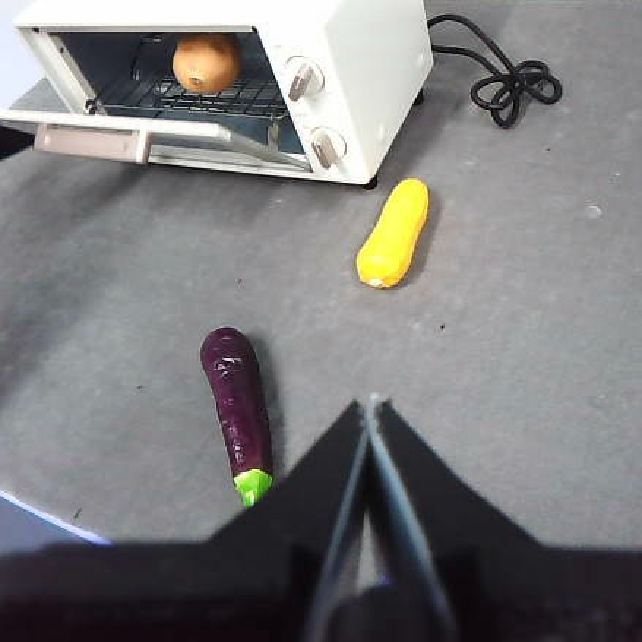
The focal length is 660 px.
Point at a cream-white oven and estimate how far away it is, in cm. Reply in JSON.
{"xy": [335, 27], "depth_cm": 55.0}
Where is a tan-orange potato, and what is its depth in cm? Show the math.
Position in the image: (204, 63)
Opposite edges: (171, 64), (239, 64)
Apparent size = 239 − 171 = 68 px
Real size ≈ 6.3 cm
Depth = focal length × real size ÷ apparent size = 660 × 6.3 ÷ 68 = 61.1 cm
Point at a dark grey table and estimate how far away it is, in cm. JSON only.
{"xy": [628, 307], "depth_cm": 53.8}
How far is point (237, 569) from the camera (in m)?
0.055
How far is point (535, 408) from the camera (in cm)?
50.1
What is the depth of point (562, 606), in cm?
5.3
